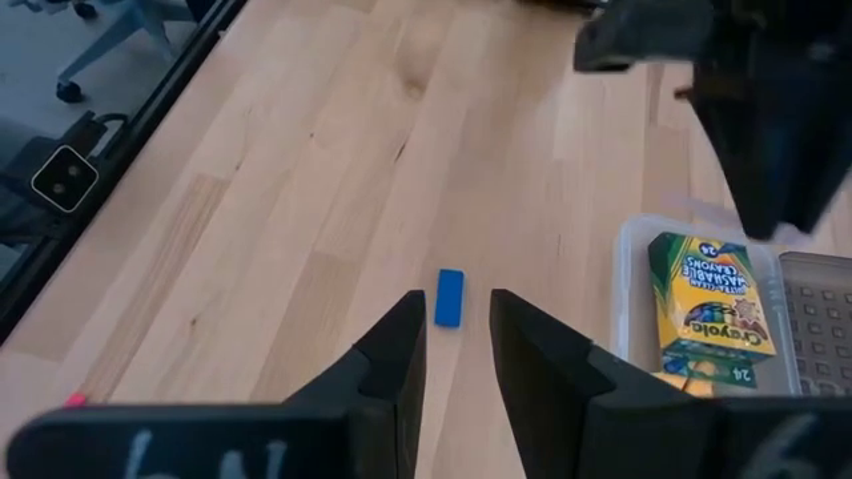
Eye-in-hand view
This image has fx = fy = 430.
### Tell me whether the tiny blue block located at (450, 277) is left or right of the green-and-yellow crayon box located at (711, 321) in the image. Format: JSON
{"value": "left"}

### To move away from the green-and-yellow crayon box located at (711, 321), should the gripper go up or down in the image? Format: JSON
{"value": "up"}

